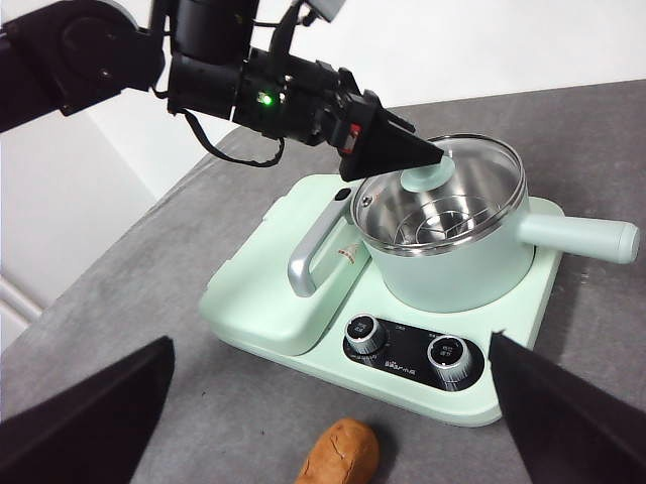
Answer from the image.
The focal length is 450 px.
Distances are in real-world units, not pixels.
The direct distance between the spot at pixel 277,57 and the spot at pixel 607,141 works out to 47.3cm.
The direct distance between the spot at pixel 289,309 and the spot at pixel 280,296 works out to 2.4cm.
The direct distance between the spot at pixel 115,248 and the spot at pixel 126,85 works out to 67.7cm.
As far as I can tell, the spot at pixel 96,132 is 149.0cm from the camera.
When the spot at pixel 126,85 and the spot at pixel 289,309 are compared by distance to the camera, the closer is the spot at pixel 126,85.
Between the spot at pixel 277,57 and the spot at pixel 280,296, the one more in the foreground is the spot at pixel 277,57.
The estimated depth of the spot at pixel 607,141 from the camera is 59.0cm.
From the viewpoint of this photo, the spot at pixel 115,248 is 92.3cm away.
